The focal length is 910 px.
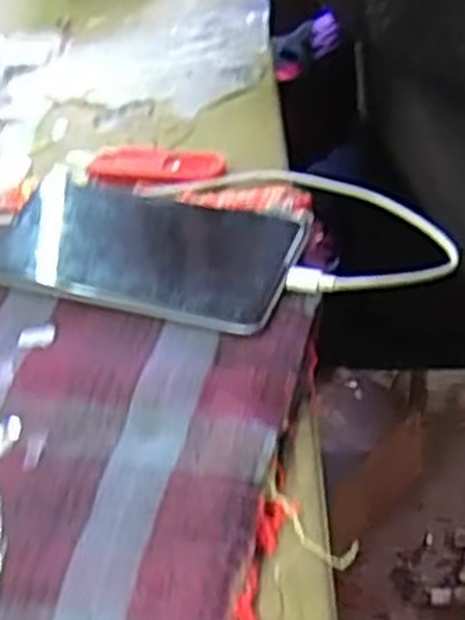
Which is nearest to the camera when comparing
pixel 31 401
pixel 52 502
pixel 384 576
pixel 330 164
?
pixel 52 502

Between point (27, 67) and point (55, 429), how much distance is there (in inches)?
13.79

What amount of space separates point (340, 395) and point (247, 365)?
2.572 ft

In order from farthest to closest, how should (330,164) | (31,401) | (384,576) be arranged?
(384,576)
(330,164)
(31,401)

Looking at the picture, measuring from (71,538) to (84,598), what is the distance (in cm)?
2.8

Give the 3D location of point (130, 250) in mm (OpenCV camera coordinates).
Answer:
(-51, -30, 468)

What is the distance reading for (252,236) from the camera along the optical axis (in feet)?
1.506

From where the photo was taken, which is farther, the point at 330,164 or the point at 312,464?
the point at 330,164

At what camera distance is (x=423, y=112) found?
67.7cm

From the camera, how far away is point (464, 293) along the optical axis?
2.385 ft

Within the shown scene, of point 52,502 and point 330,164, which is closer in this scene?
point 52,502

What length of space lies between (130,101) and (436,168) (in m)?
0.239

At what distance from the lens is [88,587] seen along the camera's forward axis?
13.74 inches

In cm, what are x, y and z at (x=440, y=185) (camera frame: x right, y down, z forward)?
(16.0, -9.5, 70.2)

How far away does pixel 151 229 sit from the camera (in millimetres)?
473

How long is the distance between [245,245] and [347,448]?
2.368 feet

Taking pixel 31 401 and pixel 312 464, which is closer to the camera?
pixel 312 464

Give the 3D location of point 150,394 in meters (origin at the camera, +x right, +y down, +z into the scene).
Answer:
(-0.037, 0.038, 0.409)

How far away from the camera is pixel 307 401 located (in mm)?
408

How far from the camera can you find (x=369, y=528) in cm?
118.1

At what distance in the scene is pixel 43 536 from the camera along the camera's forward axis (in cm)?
36.9

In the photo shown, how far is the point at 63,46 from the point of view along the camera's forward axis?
2.237ft

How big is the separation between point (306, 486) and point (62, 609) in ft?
0.359
